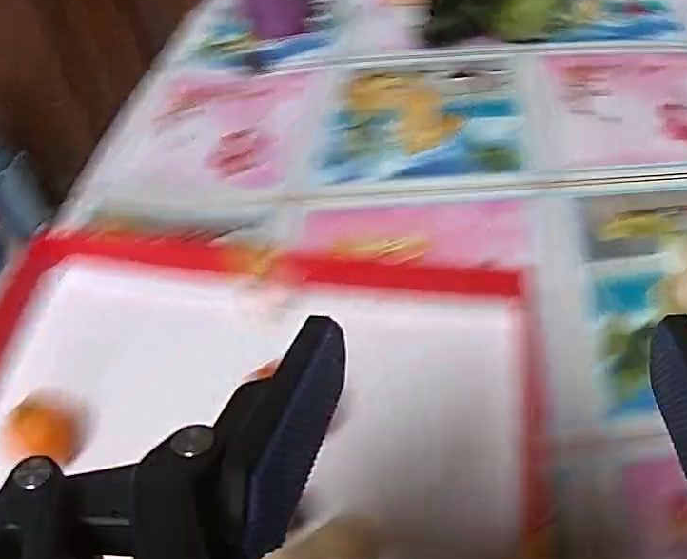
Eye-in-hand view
**Question:** In terms of distance from the camera, by what margin does the point at (495, 43) exceed the point at (530, 113), in cm? Answer in JSON.
**Answer:** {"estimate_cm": 6.1}

**Question:** Compute the depth of the point at (358, 335) in camera coordinates. Measure in cm. Answer in JSON.
**Answer:** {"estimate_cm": 25.9}

**Question:** Is it the point at (264, 358) or the point at (520, 110) that's closer to the camera? Answer in JSON.
**Answer:** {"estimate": "point at (264, 358)"}

**Question:** How far does the point at (12, 321) lie from the point of view of this shot, in cm? Answer in JSON.
**Answer:** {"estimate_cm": 27.7}

**Question:** The point at (587, 334) is less than 50 cm from camera, true? Answer in JSON.
**Answer:** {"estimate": true}

